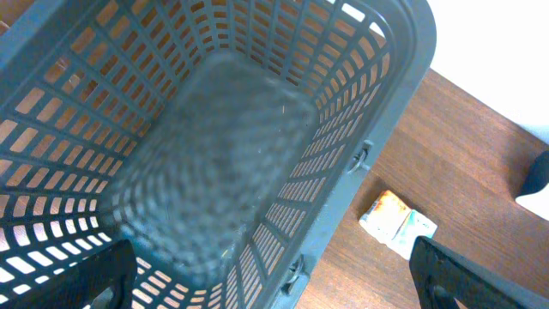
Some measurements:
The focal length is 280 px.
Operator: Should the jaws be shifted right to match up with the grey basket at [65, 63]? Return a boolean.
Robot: false
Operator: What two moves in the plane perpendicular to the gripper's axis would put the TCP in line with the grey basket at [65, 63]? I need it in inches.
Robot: left by 8.1 in; up by 1.3 in
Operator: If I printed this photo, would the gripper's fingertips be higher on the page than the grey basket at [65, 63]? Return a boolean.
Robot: false
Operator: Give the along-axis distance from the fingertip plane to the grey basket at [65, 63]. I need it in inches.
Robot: ~8.3 in
